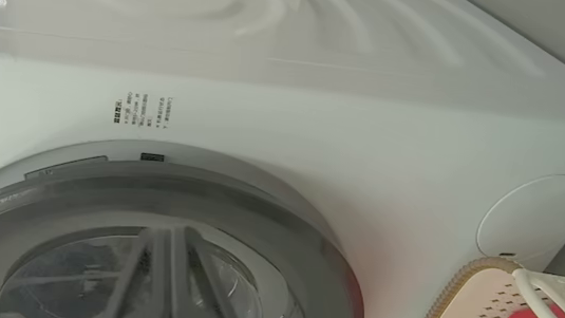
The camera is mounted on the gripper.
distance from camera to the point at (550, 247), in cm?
~57.9 centimetres.
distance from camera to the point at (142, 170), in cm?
~41.6 centimetres.
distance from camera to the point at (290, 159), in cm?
~46.6 centimetres.
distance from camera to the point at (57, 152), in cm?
~41.9 centimetres.
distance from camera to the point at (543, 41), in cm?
~73.4 centimetres.
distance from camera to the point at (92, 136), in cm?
~41.2 centimetres.
